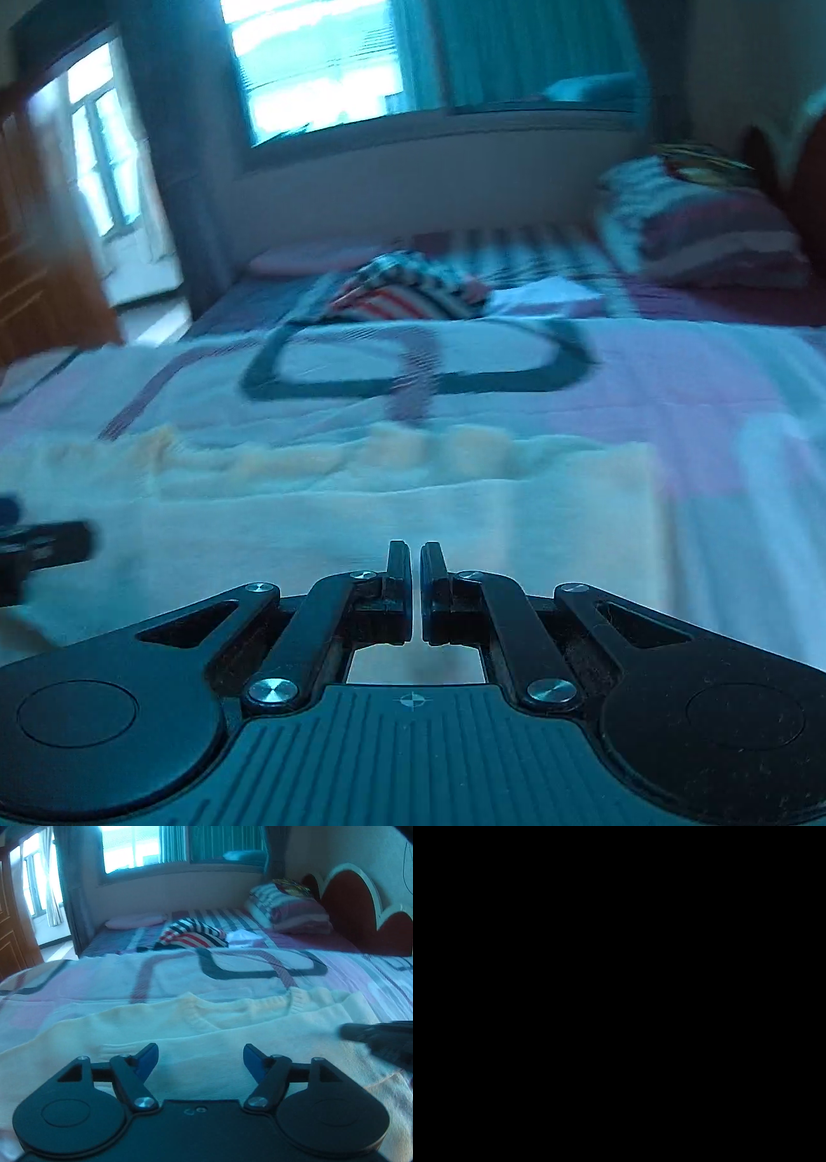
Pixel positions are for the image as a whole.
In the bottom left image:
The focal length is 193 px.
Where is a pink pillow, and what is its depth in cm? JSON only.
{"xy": [134, 921], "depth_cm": 138.4}
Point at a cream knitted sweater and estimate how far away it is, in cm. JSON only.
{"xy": [207, 1022], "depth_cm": 22.1}
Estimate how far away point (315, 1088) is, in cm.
6.2
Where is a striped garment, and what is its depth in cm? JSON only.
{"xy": [194, 935], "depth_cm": 76.5}
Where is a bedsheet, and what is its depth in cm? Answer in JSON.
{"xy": [232, 971], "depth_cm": 31.1}
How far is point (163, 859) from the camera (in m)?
1.513
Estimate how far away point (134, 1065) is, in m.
0.110
